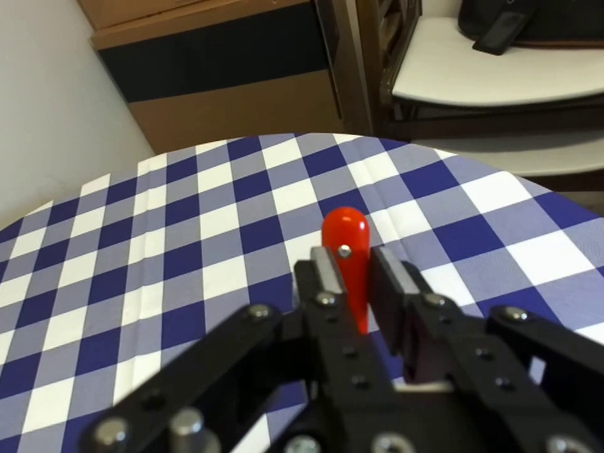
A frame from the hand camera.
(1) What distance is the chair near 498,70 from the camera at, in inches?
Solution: 33.8 inches.
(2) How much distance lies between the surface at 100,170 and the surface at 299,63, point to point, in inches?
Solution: 21.6 inches.
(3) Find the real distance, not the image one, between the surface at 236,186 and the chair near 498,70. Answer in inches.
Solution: 22.8 inches.
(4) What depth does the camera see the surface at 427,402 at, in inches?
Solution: 3.7 inches.
